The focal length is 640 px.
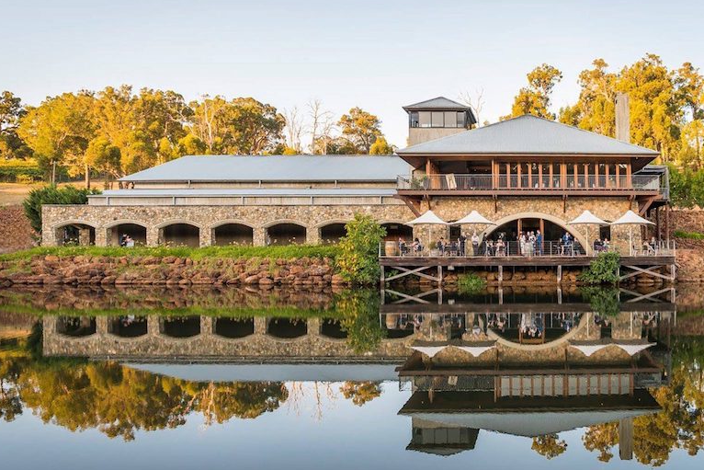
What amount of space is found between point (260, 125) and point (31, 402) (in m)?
61.5

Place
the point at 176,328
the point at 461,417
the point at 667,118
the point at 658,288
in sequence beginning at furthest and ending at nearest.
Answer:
1. the point at 667,118
2. the point at 658,288
3. the point at 176,328
4. the point at 461,417

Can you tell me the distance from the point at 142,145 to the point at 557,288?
3930 cm

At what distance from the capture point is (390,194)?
118ft

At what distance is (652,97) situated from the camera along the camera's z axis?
49985 millimetres

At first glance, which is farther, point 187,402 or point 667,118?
point 667,118

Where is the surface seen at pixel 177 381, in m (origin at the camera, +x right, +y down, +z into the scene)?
(-3.67, 3.08, 13.52)

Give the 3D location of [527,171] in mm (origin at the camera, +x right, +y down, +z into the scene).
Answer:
(8746, -3168, 31992)

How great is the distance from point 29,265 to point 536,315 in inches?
1035

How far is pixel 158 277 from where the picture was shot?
1269 inches

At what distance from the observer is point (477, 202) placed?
31660mm

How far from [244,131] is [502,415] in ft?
202

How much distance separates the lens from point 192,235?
126ft

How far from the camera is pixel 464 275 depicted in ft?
98.8

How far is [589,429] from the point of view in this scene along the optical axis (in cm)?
1024

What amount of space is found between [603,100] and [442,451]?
47.2 metres

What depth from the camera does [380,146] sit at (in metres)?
58.9

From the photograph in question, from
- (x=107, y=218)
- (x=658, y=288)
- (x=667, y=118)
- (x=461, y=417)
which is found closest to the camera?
(x=461, y=417)

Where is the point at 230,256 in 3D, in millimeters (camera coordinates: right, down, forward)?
(-6220, 1080, 32778)

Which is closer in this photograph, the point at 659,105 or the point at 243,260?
the point at 243,260

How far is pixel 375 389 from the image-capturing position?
12.9 metres

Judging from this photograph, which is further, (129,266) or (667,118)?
(667,118)

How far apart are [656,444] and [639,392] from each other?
7.94ft
